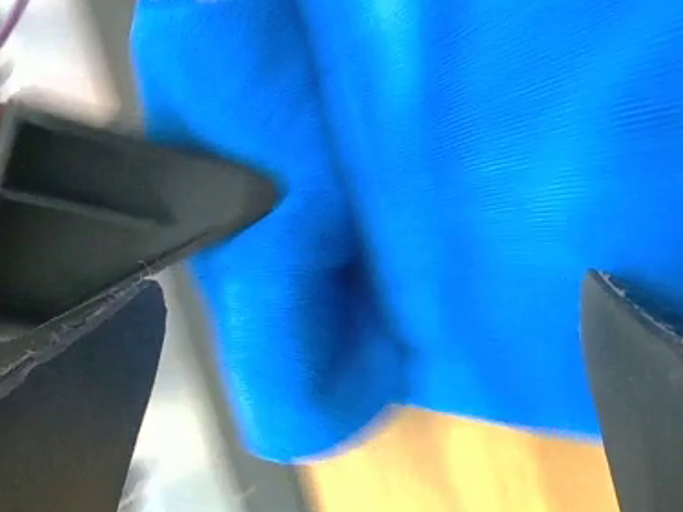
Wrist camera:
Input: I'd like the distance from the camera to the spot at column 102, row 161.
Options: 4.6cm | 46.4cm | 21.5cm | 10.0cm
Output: 21.5cm
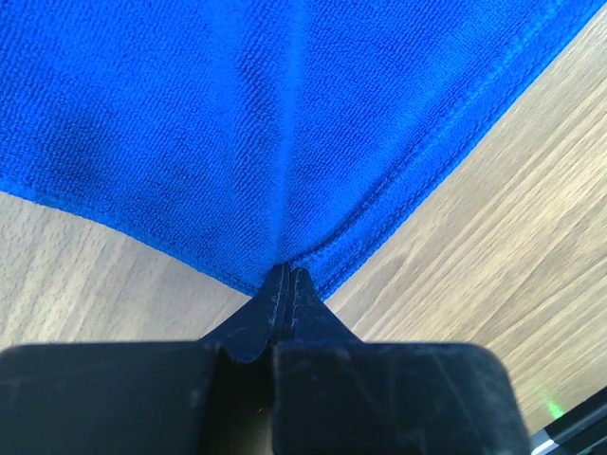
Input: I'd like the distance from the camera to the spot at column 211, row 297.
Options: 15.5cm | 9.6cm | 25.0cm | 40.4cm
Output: 15.5cm
